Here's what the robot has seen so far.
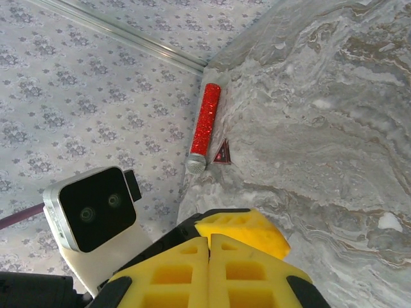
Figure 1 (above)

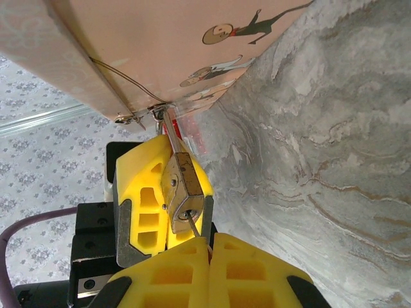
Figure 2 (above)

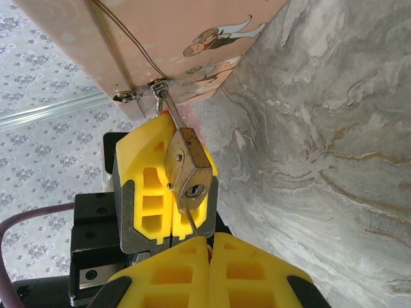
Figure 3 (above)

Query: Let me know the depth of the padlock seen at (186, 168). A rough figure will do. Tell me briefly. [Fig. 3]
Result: Its depth is about 110 mm.
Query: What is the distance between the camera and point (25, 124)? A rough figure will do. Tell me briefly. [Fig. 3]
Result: About 795 mm from the camera.
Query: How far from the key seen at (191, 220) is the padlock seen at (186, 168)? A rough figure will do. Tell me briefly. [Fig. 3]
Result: The distance is about 30 mm.
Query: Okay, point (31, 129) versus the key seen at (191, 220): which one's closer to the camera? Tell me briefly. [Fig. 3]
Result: I'd say the key seen at (191, 220).
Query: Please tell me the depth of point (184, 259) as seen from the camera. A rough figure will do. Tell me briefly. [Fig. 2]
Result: Roughly 73 mm from the viewpoint.
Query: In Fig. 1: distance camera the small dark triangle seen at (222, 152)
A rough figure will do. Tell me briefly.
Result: 555 mm from the camera.
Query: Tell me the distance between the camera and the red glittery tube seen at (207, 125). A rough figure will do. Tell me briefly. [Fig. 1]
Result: Maybe 618 mm.
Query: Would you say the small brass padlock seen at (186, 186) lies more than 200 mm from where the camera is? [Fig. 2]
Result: No.
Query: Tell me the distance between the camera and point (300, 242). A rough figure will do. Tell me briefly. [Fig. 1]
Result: It's about 336 mm away.
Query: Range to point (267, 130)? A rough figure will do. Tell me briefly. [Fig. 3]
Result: Depth: 155 mm.
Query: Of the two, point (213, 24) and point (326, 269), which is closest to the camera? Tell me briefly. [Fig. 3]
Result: It's point (213, 24).
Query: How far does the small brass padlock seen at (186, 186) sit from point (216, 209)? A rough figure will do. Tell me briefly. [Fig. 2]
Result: roughly 376 mm
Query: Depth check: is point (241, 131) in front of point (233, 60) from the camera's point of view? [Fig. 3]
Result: No.
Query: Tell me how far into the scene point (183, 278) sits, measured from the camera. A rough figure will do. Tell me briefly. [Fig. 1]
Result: Estimated at 72 mm.
